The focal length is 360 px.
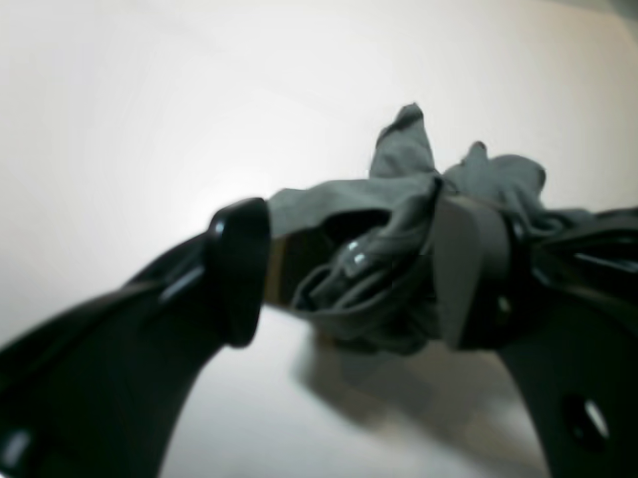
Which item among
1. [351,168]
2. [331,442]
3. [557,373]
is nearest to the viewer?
[557,373]

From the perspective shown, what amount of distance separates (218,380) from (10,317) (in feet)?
0.414

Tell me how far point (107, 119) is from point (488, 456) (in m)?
0.364

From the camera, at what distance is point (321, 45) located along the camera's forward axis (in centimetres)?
36.5

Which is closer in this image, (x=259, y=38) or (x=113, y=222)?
(x=113, y=222)

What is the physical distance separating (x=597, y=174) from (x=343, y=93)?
27.2 centimetres

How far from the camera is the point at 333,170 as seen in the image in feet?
0.985

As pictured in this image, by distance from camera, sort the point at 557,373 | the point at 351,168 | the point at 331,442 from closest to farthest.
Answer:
the point at 557,373
the point at 331,442
the point at 351,168

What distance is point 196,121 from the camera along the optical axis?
0.305 meters

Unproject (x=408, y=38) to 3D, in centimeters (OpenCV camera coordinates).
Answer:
(9.9, -22.2, 39.1)

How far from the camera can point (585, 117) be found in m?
0.379

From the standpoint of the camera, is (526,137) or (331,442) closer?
(331,442)

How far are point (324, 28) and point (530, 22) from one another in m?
0.287

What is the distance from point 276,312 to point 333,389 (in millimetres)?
61

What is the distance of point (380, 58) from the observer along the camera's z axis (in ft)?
1.214

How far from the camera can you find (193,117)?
0.306 metres

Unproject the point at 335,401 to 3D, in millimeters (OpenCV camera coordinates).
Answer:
(11, 101, 224)

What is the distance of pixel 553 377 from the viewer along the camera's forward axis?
0.067m

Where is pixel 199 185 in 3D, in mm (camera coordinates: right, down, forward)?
(-87, -40, 280)

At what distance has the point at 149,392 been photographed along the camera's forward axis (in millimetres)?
70

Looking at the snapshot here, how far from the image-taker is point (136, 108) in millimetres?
303

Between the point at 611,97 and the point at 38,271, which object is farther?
the point at 611,97

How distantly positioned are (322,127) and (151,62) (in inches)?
6.15
